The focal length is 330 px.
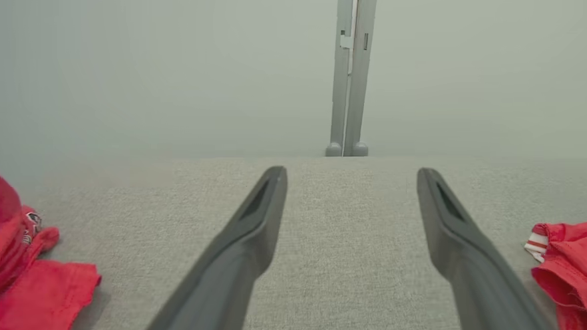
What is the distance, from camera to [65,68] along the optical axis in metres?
0.702

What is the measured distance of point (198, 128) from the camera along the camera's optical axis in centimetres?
77.5

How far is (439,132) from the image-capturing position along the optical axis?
79.8cm

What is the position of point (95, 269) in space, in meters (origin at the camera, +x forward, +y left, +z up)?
(0.269, 0.149, -0.080)

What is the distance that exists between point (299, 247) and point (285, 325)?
2.98 inches

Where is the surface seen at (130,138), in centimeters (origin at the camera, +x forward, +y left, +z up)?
(77.9, 35.8, 6.0)

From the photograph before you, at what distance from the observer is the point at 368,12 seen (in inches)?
26.16

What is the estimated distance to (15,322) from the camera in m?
0.225

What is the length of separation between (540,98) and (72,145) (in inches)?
44.50

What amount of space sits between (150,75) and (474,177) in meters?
0.649

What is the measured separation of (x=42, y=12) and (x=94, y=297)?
63.0 cm

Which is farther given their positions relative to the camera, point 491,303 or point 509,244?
point 509,244

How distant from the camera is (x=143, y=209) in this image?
35.9cm

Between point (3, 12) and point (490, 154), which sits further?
point (490, 154)

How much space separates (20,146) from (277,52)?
1.945 ft

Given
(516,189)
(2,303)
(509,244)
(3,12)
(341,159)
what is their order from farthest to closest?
(3,12) > (341,159) > (516,189) > (509,244) > (2,303)

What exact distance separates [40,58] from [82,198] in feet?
1.546

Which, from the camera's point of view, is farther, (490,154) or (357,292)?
(490,154)

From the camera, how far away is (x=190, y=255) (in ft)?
0.970

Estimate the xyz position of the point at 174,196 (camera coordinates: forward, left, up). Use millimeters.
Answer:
(379, 128, -34)

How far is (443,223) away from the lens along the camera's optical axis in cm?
7.9

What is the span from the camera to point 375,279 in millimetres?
262

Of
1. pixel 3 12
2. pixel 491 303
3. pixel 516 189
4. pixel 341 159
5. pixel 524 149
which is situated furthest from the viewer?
pixel 524 149
